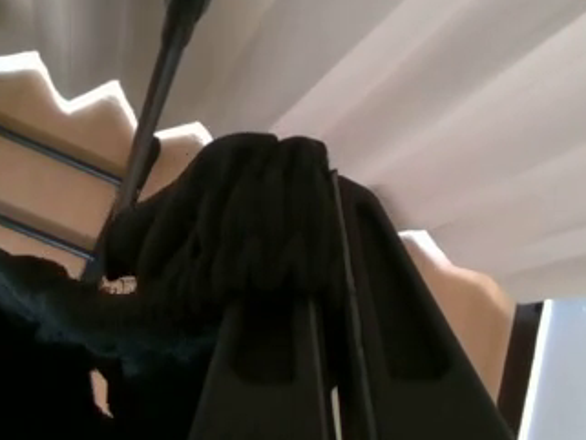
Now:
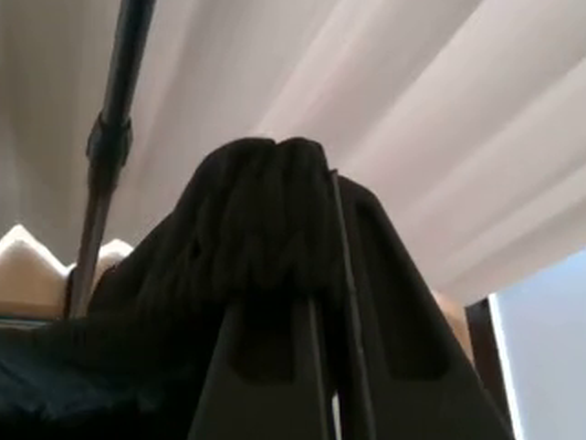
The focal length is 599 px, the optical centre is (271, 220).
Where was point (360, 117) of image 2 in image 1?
[467, 65]
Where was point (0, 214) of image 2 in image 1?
[101, 65]
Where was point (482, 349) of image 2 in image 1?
[518, 348]
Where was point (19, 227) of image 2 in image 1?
[115, 83]
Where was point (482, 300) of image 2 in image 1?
[538, 303]
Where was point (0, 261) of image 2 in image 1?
[89, 110]
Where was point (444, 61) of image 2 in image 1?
[575, 25]
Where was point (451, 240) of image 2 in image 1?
[525, 230]
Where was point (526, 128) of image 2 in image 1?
out of view
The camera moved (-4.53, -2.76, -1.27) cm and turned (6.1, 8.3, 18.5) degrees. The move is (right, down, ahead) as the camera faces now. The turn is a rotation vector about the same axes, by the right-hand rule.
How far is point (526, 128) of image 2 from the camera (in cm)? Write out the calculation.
Same point in image 1: out of view, so can't triangulate
Estimated depth ≈ 85.7 cm
